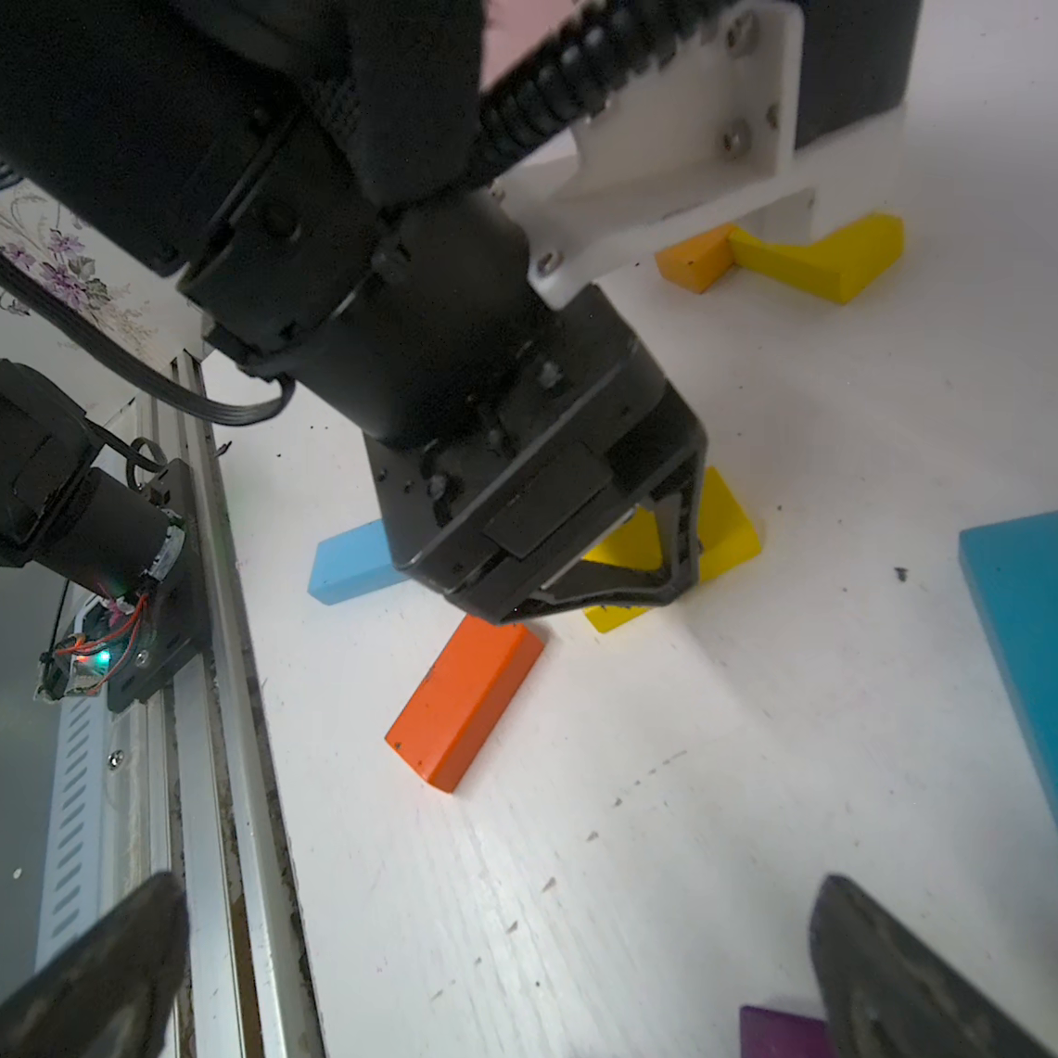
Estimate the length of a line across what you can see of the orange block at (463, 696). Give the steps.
Actual span ≈ 3.1 cm
Edge pixels: (427, 673), (498, 719)
Span in pixels = √((498 - 427)² + (719 - 673)²) = 85 px
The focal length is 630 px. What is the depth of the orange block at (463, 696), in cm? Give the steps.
Distance = focal length · actual span / span in pixels = 630 · 3.1 / 85 = 23.0 cm
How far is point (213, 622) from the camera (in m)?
0.352
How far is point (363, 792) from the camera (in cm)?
24.1
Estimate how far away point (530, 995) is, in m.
0.175
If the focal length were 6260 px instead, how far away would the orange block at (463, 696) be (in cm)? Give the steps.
Distance = focal length · actual span / span in pixels = 6260 · 3.1 / 85 = 228.3 cm
